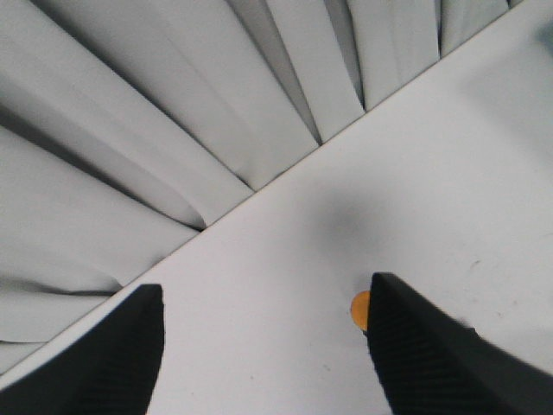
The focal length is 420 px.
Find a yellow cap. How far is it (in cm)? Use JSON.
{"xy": [359, 309], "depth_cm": 43.3}
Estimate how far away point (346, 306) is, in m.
0.513
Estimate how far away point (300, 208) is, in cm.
59.3
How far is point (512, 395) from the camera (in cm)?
6.4
